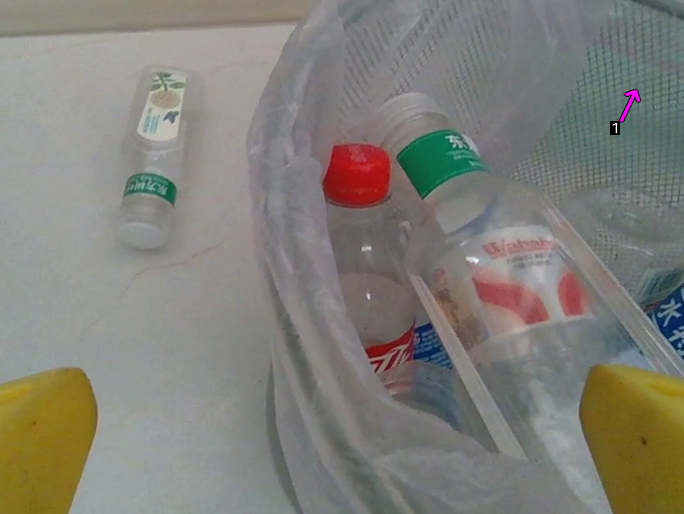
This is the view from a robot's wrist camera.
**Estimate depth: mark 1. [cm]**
25.2 cm

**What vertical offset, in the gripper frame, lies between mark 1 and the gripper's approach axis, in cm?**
1.5 cm up

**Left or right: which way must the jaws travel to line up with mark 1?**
right

